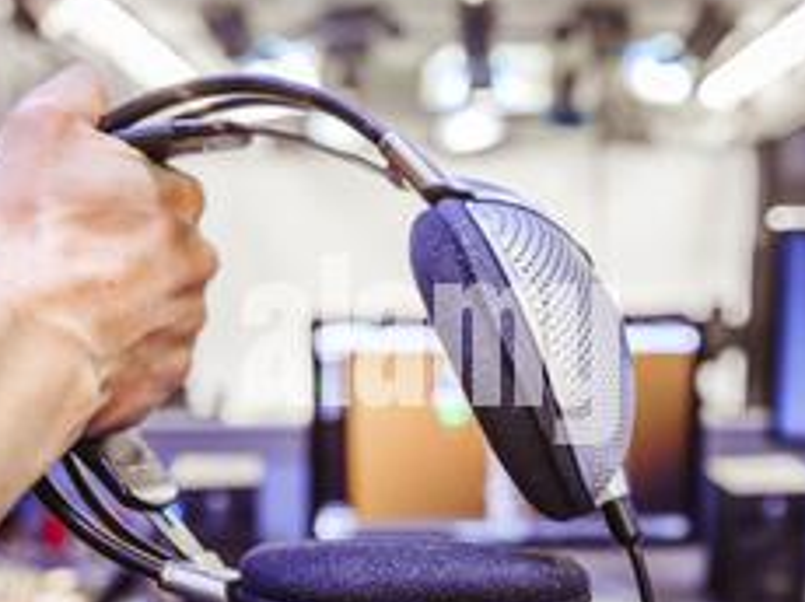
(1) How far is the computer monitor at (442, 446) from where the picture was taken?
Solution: That's 81.7 in.
